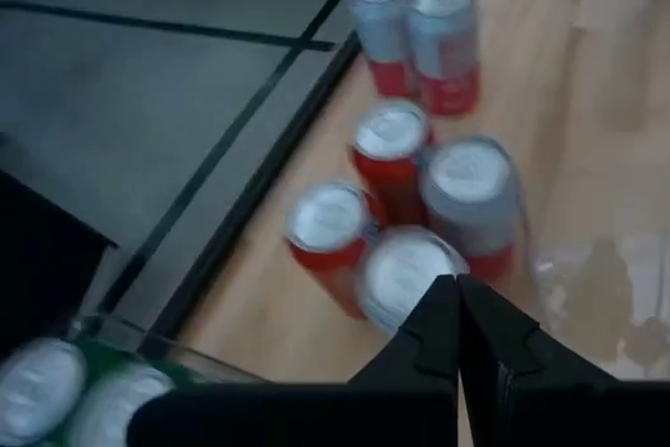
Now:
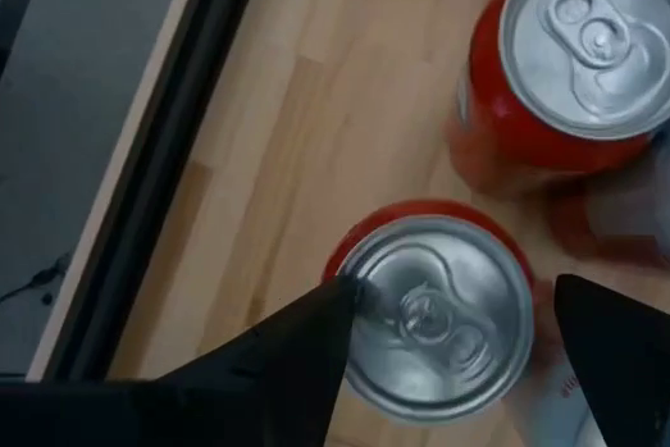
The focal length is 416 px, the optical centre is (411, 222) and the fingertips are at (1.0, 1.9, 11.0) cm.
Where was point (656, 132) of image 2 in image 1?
[417, 156]
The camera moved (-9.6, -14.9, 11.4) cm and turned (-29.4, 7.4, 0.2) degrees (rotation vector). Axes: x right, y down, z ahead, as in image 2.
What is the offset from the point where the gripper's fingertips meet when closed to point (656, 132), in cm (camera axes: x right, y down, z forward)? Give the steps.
Same point in image 1: (417, 156)
Lens distortion: small
With the camera's turn undone = (417, 156) rotated by (29.4, -7.4, -0.2) degrees = (355, -110)
Parallax in x = 355 - 656 = -301 px
Pixels from centre = 355 - 411 = -56 px
Depth = (focal length * move right - pixels from centre * move ahead) / parallax = (416 * (-9.6) - (-56) * 11.4) / (-301) = (-3993.6 - (-638.4)) / (-301) = -3355.2 / (-301) = 11.1 cm
Right of the camera = (x - centre x) * depth / focal length = (656 - 411) * 11.1 / 416 = 6.5 cm
Down from the camera = (y - centre y) * depth / focal length = (132 - 222) * 11.1 / 416 = -2.4 cm
From the fingertips = (right, down, depth) - fingertips = (6.5, -2.4, 11.1) - (1.0, 1.9, 11.0) = (5.5, -4.3, 0.1) cm
Would the fingertips close on that exact spot? no
